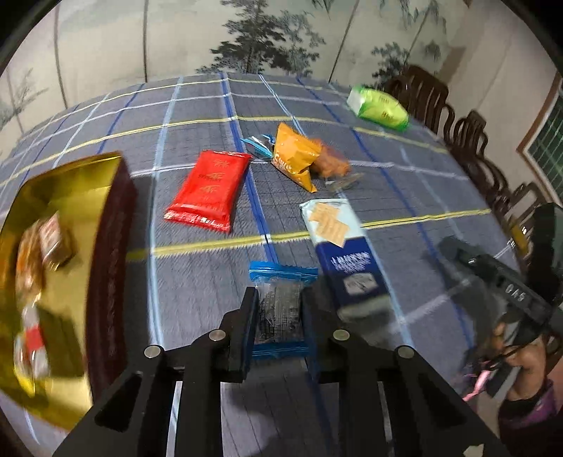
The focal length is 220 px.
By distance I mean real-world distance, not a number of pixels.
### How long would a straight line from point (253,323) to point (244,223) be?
0.123 m

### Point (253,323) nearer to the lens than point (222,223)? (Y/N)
Y

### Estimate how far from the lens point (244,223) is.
0.196 m

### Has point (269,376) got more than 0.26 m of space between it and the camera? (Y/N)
N

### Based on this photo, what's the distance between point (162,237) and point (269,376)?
0.144 m

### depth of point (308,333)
0.078 m

